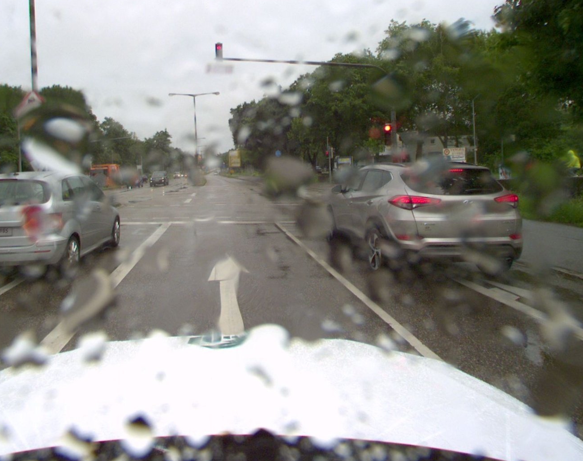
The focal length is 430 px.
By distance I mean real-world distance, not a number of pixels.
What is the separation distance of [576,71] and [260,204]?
38.9 feet

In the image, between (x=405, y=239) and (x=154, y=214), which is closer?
(x=405, y=239)

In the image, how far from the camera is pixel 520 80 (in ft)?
36.1

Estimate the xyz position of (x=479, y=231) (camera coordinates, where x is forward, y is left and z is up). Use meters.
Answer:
(6.20, -2.35, 0.03)

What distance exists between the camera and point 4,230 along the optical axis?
555 centimetres

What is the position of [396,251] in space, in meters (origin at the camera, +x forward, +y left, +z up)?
(6.06, -1.30, -0.24)

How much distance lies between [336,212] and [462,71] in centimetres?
5131

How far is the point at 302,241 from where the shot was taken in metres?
9.73

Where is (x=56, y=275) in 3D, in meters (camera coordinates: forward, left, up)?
(5.71, 3.28, -0.65)

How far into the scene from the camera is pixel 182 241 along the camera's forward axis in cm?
958

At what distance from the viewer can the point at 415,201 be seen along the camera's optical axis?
6.06 metres

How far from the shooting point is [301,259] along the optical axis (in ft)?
25.3

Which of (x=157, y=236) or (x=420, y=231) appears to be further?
(x=157, y=236)

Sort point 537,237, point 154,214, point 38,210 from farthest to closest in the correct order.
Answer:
point 154,214 → point 537,237 → point 38,210

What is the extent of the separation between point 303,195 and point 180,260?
1825cm

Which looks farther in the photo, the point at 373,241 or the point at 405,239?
the point at 373,241

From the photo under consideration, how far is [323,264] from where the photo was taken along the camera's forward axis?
7.44 metres

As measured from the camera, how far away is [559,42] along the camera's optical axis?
9.59 m

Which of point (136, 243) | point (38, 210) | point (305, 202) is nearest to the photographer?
point (38, 210)

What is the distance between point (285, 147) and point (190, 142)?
16.0m

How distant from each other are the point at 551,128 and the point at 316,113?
22.3 m

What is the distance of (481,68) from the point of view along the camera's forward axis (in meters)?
51.1

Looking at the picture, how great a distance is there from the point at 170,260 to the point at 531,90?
9498mm
